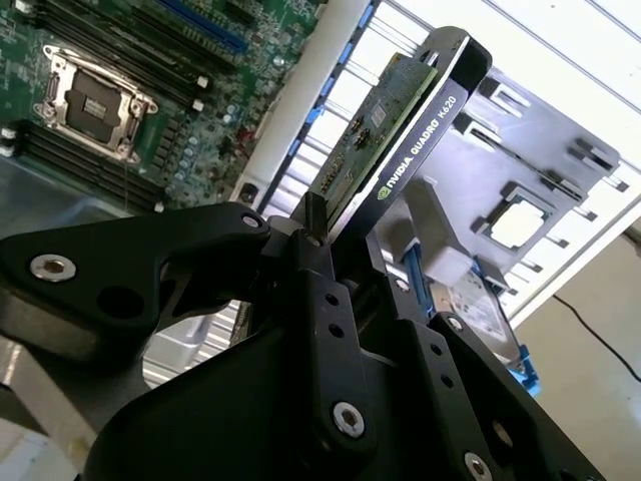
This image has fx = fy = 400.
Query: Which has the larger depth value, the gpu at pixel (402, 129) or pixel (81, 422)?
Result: the gpu at pixel (402, 129)
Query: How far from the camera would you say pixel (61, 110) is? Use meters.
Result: roughly 0.359 meters
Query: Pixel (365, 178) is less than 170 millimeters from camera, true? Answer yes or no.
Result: yes
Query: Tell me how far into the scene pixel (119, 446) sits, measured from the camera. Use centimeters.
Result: roughly 5.1 centimeters
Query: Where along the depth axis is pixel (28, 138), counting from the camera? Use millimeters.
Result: roughly 376 millimeters
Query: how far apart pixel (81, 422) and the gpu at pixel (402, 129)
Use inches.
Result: roughly 4.2 inches
